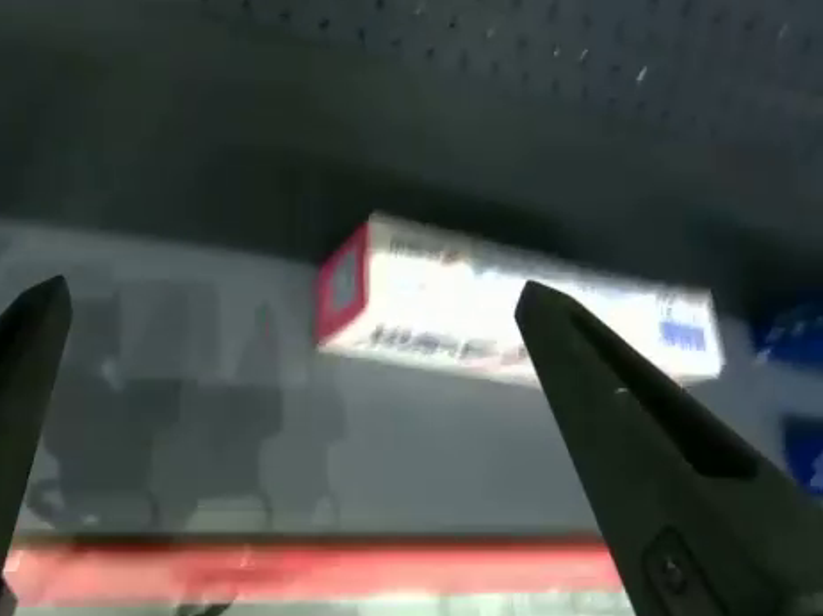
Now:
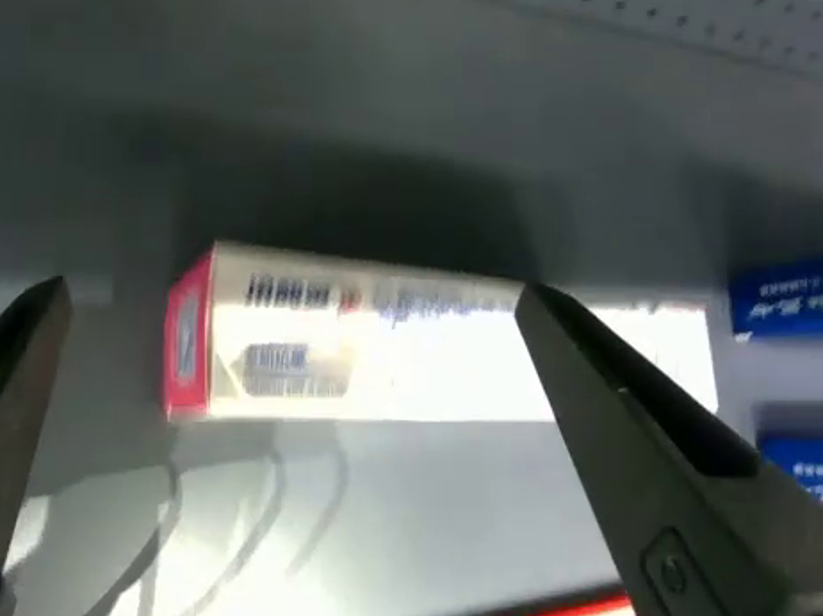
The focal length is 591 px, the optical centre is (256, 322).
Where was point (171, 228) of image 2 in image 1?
[320, 230]
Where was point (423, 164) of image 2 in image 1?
[493, 205]
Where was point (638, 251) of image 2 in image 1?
[666, 281]
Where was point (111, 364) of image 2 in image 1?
[281, 311]
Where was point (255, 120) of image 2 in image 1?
[375, 167]
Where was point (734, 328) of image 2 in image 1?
[755, 344]
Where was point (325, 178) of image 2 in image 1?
[423, 208]
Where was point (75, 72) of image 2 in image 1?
[261, 129]
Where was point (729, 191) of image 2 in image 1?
[742, 244]
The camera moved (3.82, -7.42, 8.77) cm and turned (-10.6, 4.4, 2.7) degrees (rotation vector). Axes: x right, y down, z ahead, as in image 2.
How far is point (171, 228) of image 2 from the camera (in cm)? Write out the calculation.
In image 1: (320, 230)
Lens distortion: small
Without the rotation = (320, 230) rotated by (10.6, -4.4, -2.7) degrees = (269, 112)
Shift in y = 112 - 228 = -116 px
Pixels from centre = 112 - 322 = -210 px
Depth = (focal length * move down - pixels from centre * move ahead) / shift = (591 * (-7.42) - (-210) * 8.77) / (-116) = (-4385.22 - (-1841.7)) / (-116) = -2543.52 / (-116) = 21.9 cm
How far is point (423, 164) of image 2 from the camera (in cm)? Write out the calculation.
In image 1: (493, 205)
Lens distortion: small
Without the rotation = (493, 205) rotated by (10.6, -4.4, -2.7) degrees = (445, 80)
Shift in y = 80 - 164 = -84 px
Pixels from centre = 80 - 322 = -242 px
Depth = (focal length * move down - pixels from centre * move ahead) / shift = (591 * (-7.42) - (-242) * 8.77) / (-84) = (-4385.22 - (-2122.34)) / (-84) = -2262.88 / (-84) = 26.9 cm
